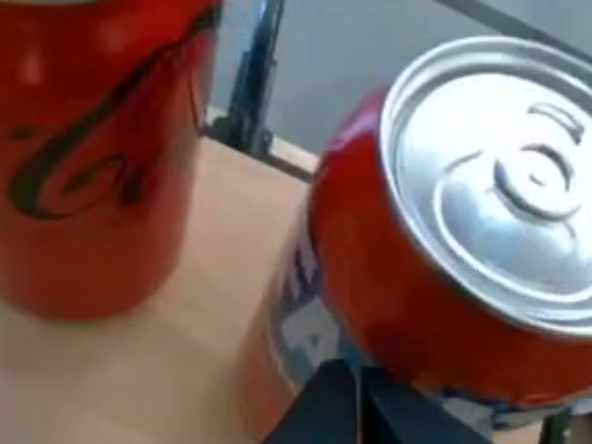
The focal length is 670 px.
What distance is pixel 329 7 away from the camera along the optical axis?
1.603 m

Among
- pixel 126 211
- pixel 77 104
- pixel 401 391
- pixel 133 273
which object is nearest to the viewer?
pixel 401 391

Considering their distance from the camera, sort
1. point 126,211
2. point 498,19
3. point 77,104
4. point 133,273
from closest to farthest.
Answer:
point 77,104 → point 126,211 → point 133,273 → point 498,19

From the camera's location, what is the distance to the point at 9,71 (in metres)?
0.106

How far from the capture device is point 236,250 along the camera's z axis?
228mm

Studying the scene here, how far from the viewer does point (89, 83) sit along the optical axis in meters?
0.111

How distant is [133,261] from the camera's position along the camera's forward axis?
175mm

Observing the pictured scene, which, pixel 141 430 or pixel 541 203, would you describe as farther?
pixel 141 430

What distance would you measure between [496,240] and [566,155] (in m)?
0.022

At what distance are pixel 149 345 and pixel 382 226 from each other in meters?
0.125

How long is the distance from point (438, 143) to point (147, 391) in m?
0.129

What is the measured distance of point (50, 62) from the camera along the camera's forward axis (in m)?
0.107

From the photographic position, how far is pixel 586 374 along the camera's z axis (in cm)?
10.2

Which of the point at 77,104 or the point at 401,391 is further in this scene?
the point at 77,104

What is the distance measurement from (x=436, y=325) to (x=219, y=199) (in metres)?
0.146

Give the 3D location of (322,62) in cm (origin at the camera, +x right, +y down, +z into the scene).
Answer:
(6.1, -34.7, 151.0)

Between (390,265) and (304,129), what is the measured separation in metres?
1.318

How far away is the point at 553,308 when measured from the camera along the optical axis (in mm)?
98

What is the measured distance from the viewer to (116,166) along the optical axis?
13.2 centimetres

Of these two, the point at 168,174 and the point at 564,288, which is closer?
the point at 564,288

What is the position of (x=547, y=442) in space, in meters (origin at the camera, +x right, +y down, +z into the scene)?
(0.095, 0.083, 0.245)

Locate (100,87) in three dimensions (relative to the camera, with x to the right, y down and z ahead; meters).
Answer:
(-0.032, -0.022, 0.113)
